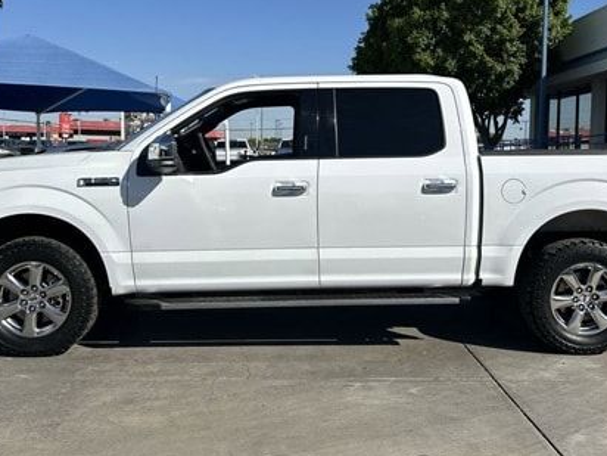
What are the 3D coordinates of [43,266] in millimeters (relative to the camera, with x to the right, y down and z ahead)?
(-1881, 272, 5228)

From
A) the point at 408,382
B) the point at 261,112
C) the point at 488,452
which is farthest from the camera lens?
the point at 261,112

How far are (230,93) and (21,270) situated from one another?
2.00 meters

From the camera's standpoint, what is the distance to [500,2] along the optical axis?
23442 mm

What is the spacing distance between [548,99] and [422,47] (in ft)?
29.8

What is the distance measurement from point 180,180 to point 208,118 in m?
0.73

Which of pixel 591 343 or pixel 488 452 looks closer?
pixel 488 452

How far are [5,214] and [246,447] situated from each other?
8.37ft

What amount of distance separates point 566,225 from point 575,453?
204 centimetres

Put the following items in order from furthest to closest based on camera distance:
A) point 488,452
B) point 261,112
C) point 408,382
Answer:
point 261,112 > point 408,382 > point 488,452

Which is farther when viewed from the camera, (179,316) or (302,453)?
(179,316)

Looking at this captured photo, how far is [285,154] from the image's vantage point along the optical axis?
5439 mm

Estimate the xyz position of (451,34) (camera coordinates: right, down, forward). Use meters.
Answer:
(5.17, -6.74, 24.35)

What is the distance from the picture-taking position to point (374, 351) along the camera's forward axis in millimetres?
5486

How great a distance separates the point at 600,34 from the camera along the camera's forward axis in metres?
22.7

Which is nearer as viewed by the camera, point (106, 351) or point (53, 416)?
point (53, 416)

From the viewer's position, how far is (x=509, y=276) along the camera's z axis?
17.2 ft

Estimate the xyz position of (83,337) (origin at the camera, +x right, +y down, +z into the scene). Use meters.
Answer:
(-1.69, 0.83, 5.57)

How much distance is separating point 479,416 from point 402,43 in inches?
879

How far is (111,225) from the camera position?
16.9 feet

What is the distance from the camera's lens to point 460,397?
4548mm

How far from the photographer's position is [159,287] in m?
5.24

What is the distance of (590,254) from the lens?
17.1 ft
